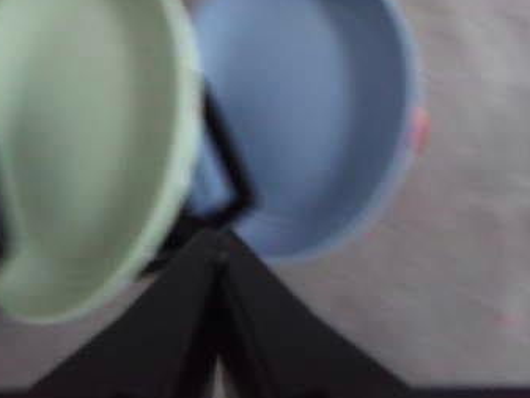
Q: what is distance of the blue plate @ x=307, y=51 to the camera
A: 48.4 cm
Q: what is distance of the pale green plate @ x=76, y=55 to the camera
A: 40.9 cm
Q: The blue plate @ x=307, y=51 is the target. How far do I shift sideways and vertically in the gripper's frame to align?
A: 6.1 cm right, 6.2 cm down
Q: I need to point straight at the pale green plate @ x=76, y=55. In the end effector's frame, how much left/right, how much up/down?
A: 8.1 cm left, 4.4 cm down
